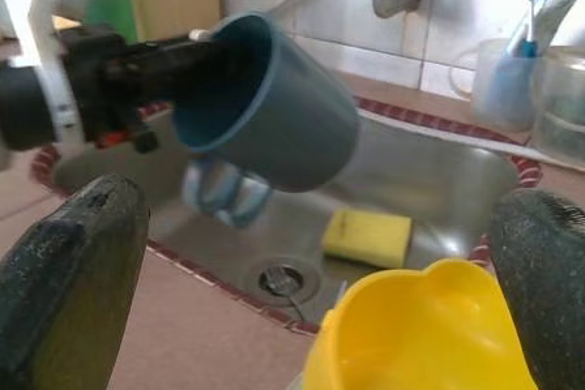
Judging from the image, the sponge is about 0.10 metres long.
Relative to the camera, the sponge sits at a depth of 0.61 metres.
